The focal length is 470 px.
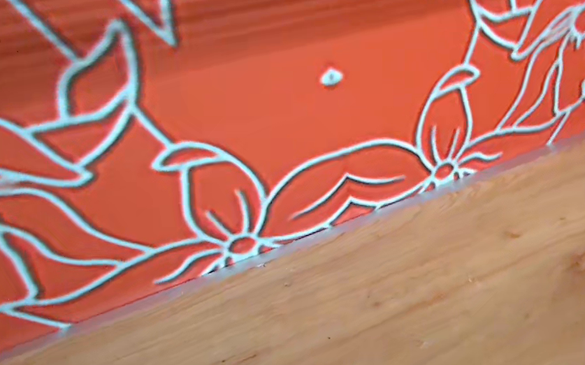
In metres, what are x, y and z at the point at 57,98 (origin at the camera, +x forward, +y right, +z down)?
(0.396, -0.158, -0.053)

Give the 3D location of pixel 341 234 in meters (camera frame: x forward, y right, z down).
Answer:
(0.472, 0.052, 0.049)

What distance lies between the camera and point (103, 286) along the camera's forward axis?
1.548ft

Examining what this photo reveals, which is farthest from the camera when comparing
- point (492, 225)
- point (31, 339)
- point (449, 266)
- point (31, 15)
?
point (31, 339)

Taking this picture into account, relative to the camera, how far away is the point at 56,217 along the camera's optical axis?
43.3 cm

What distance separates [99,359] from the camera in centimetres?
41.6

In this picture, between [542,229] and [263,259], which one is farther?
[263,259]

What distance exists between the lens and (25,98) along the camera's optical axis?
39.1 centimetres

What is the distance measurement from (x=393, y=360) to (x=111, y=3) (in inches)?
12.17

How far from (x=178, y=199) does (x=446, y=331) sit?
0.258 m

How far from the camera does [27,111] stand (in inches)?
15.56

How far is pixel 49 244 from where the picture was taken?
1.449 feet

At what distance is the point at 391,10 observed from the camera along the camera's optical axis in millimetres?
425

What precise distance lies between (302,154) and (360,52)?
0.104m

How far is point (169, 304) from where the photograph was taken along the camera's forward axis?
44.6 cm

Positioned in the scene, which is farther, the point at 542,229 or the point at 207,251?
the point at 207,251

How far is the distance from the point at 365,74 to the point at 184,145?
0.555ft

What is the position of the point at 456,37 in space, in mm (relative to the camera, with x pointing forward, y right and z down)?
(453, 164, -135)

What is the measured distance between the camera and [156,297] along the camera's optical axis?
47.5 cm

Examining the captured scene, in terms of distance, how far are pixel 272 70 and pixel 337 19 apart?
0.069m

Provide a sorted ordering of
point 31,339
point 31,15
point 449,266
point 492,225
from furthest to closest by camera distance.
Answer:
point 31,339 > point 492,225 > point 449,266 > point 31,15

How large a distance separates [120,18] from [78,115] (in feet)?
0.245

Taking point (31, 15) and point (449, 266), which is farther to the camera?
point (449, 266)
